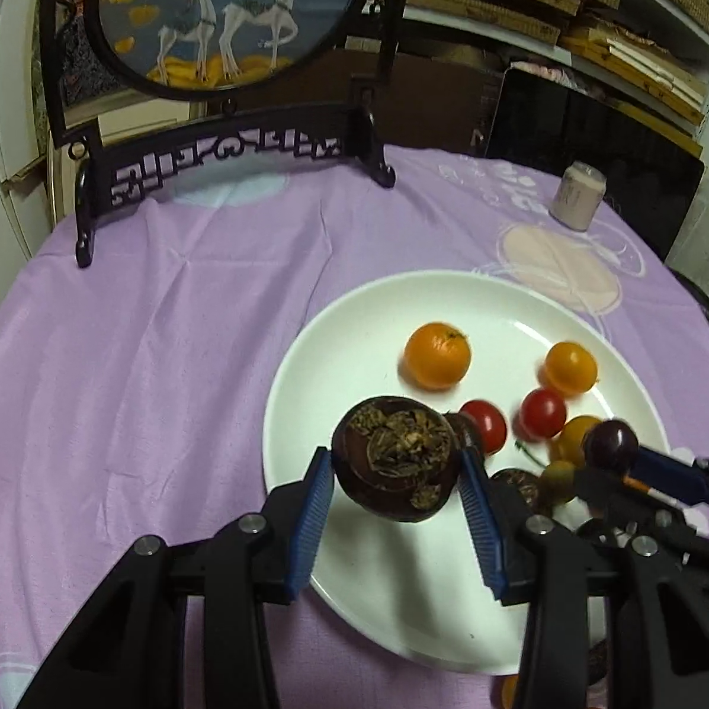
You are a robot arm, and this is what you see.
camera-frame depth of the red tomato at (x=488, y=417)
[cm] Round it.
19
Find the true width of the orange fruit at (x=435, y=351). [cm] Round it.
4
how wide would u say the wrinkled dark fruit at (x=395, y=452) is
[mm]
42
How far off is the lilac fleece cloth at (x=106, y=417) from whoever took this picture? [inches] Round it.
7
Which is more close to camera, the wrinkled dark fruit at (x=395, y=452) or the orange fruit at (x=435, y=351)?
wrinkled dark fruit
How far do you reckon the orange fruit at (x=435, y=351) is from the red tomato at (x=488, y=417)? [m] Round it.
0.05
